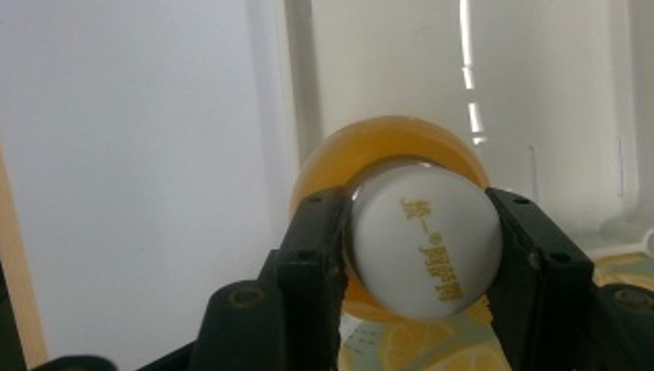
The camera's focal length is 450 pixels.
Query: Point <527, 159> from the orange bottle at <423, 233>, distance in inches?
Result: approximately 7.4 inches
